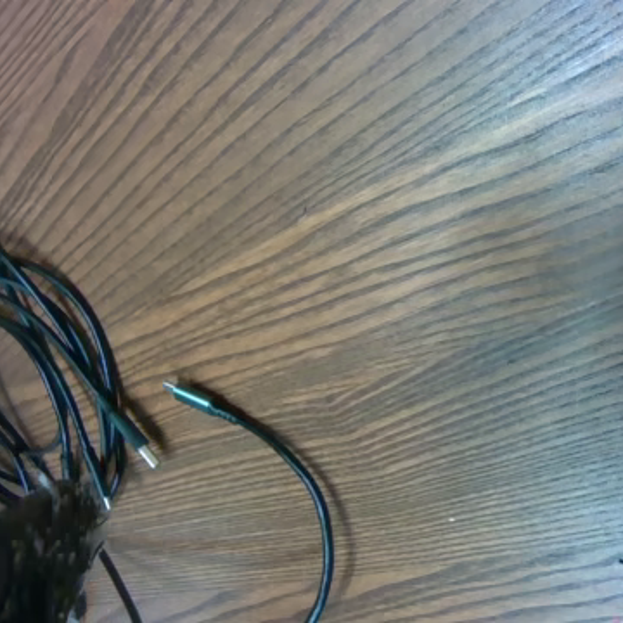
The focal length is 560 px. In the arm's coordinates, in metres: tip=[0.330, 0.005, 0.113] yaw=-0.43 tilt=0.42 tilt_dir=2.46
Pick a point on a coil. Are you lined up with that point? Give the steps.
Coil: at (6, 371)
Spot straight below the gripper: (516, 309)
Error right in the picture ≈ -0.317 m
Error up in the picture ≈ -0.088 m
Picture right, in the arm's axes = (cos(yaw), sin(yaw)) = (cos(-0.43), sin(-0.43)) = (0.909, -0.417)
Picture up, in the arm's axes = (-sin(yaw), cos(yaw)) = (0.417, 0.909)
Move = error right × picture right + error up × picture up = -0.317 × (0.909, -0.417) + (-0.088) × (0.417, 0.909) = (-0.325, 0.052) m
New position = tip + move = (0.330, 0.005) + (-0.325, 0.052) = (0.005, 0.057) m
Distance to move = √((-0.325)² + 0.052²) = 0.329 m
Lined up (within 0.02 m)? 0.329 ≥ 0.02, so no
